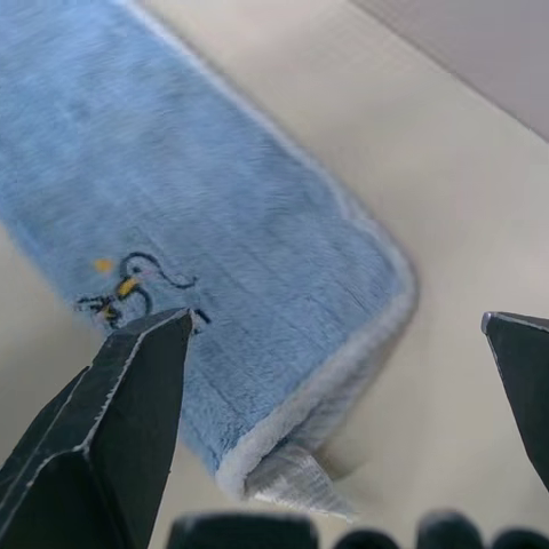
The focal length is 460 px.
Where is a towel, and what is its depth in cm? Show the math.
Location: (153, 195)
Endpoints: (80, 313), (287, 139)
Size in the image = sqrt((287 - 80)**2 + (313 - 139)**2) = 270 px
Actual size ~ 11.6 cm
Depth = focal length * actual size / size in the image = 460 * 11.6 / 270 = 19.8 cm
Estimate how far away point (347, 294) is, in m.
0.181
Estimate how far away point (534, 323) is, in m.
0.087
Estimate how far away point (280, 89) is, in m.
0.225
